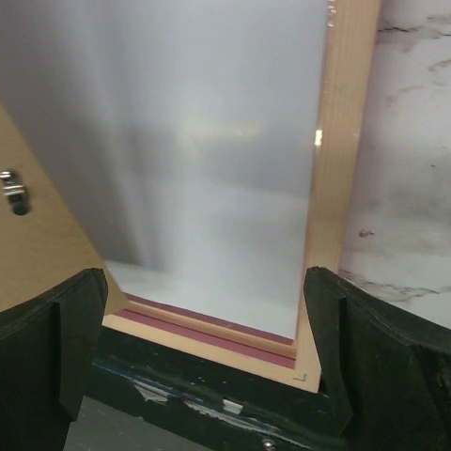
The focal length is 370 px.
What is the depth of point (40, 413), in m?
0.09
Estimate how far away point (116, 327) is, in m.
0.27
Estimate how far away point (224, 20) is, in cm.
16.5
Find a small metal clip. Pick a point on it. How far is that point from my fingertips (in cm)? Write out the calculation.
Where the fingertips would meet: pixel (205, 276), depth: about 14.9 cm
Small metal clip: pixel (14, 190), depth: about 16.2 cm
Ahead = object depth - fingertip depth = 16.2 - 14.9 = 1.3 cm
Right of the fingertips: about -8.5 cm
Down from the fingertips: about -3.6 cm
Total distance = sqrt(ahead^2 + right^2 + down^2) = sqrt(1.3^2 + (-8.5)^2 + (-3.6)^2) = 9.3 cm
